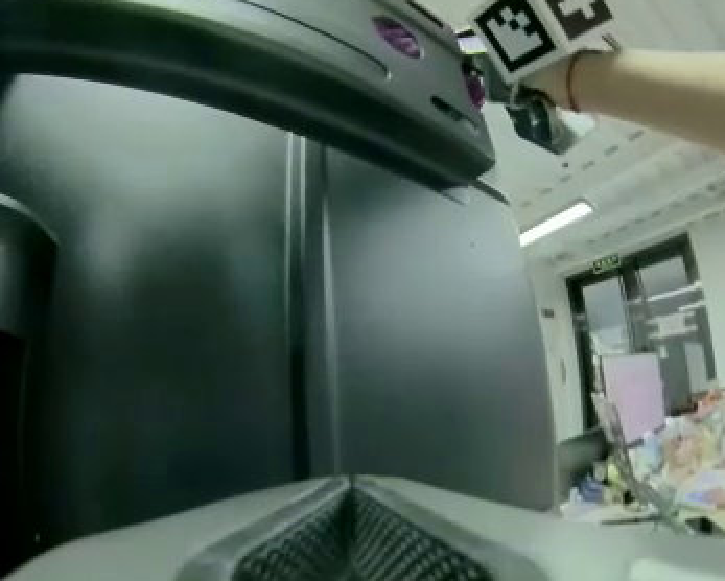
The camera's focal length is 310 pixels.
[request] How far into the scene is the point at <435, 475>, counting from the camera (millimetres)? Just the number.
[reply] 162
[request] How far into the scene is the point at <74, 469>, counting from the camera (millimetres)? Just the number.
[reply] 77
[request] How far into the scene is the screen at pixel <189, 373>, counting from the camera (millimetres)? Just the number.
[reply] 113
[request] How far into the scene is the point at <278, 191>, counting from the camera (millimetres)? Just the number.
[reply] 168
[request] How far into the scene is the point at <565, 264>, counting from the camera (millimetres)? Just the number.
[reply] 4012
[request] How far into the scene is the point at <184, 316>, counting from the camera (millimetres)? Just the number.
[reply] 120
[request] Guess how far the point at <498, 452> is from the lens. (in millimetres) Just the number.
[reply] 200
